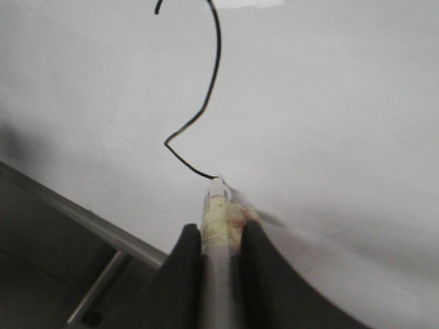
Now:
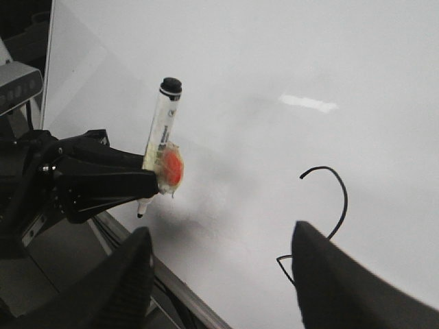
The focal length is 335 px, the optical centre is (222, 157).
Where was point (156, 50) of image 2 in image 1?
out of view
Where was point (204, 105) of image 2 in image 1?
out of view
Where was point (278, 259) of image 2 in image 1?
[166, 143]
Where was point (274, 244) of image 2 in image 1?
[155, 125]
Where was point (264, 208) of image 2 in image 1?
[130, 80]
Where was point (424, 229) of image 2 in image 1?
[320, 12]
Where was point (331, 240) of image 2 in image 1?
[213, 88]
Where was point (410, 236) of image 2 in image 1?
[304, 33]
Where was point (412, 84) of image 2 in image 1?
out of view
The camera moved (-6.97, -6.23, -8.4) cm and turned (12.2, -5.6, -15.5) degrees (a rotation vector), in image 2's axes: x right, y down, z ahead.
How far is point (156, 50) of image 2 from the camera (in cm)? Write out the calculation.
Match in image 1: out of view, so can't triangulate
Depth by eye ≈ 44.6 cm
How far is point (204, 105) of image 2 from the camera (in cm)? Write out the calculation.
Match in image 1: out of view, so can't triangulate
Depth by eye ≈ 37.9 cm
